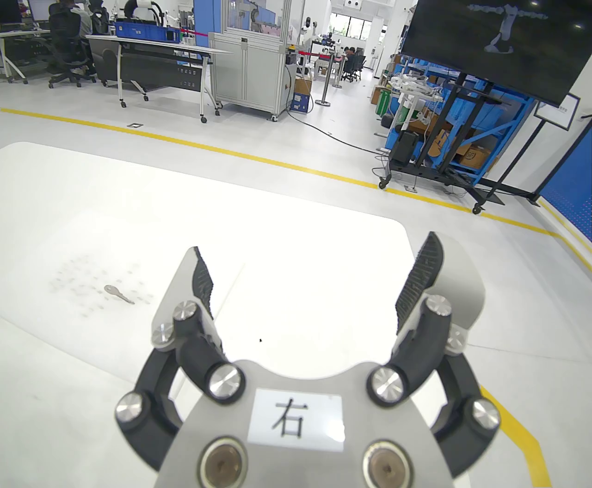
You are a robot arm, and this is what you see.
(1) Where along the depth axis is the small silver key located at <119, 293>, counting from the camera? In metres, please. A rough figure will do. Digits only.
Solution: 0.3
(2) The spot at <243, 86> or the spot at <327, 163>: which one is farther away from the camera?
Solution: spot at <243, 86>
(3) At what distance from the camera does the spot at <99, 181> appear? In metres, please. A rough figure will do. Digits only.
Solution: 0.4
